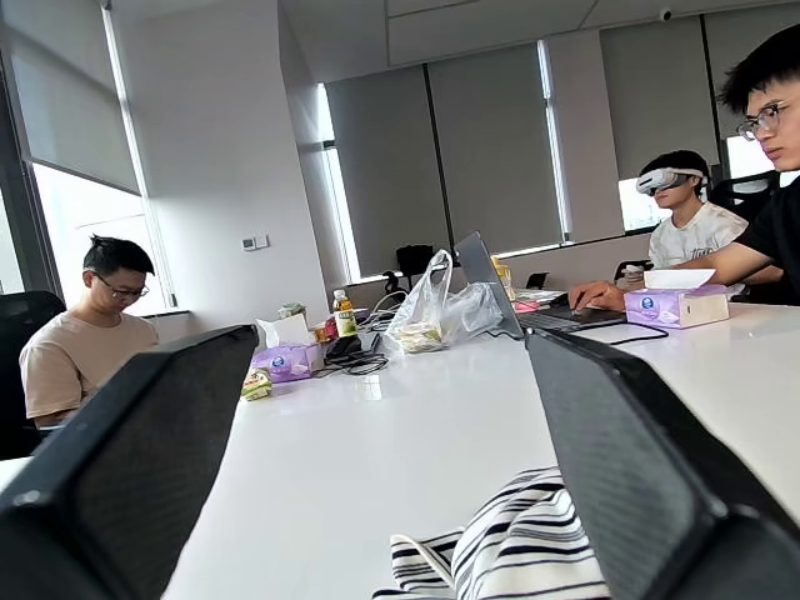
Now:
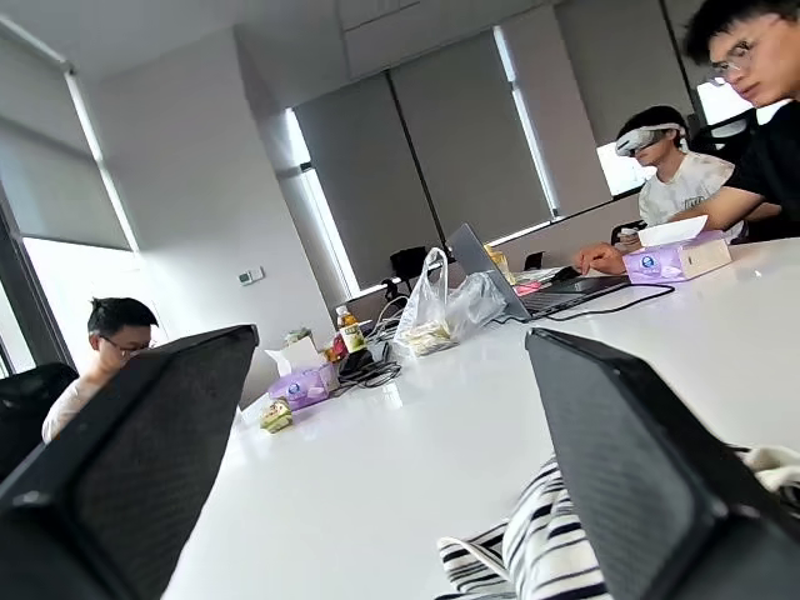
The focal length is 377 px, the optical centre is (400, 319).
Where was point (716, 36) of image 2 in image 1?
[754, 92]
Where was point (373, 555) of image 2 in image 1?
[330, 540]
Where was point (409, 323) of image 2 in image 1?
[404, 319]
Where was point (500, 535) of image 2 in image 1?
[453, 542]
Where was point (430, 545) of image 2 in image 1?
[388, 540]
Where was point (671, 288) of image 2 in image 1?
[665, 333]
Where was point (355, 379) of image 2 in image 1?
[340, 364]
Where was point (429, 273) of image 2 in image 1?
[432, 273]
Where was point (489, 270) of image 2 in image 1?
[491, 282]
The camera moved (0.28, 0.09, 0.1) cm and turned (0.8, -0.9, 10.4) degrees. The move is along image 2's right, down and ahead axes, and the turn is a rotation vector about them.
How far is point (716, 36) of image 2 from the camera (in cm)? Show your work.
In image 1: (754, 92)
Lens distortion: small
With the camera's turn undone = (754, 92) rotated by (-0.8, 0.9, -10.4) degrees = (715, 35)
Shift in x = 715 - 716 = -1 px, too small to triangulate
Depth ≈ 72.9 cm
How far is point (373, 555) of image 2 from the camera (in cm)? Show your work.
In image 1: (330, 540)
Lens distortion: small
With the camera's turn undone = (330, 540) rotated by (-0.8, 0.9, -10.4) degrees = (377, 555)
Shift in x = 377 - 373 = 4 px, too small to triangulate
Depth ≈ 24.2 cm
